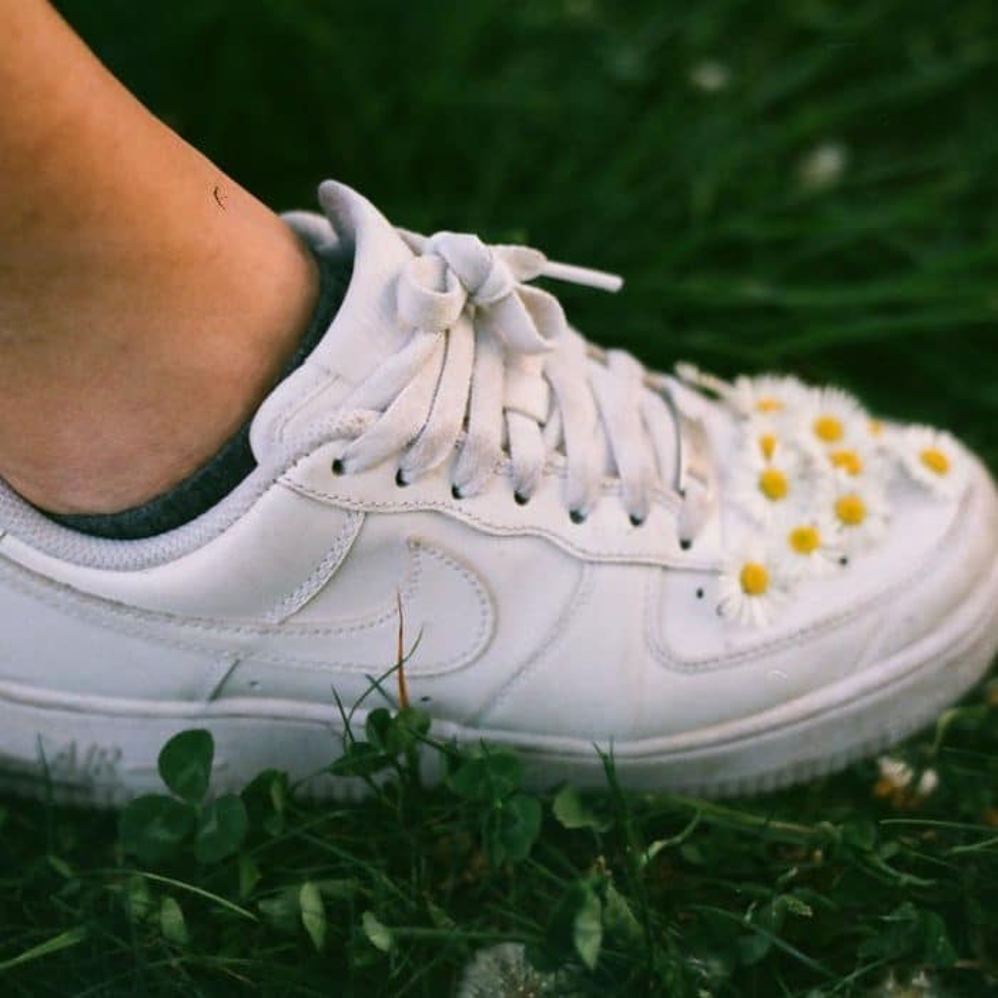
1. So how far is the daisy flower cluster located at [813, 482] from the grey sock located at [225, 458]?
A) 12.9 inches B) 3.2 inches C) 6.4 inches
C)
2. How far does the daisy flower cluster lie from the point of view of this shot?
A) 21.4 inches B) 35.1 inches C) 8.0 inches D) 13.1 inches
A)
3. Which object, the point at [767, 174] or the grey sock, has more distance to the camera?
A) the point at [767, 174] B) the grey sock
A)
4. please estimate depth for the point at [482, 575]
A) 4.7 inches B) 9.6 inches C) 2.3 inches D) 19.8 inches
D)
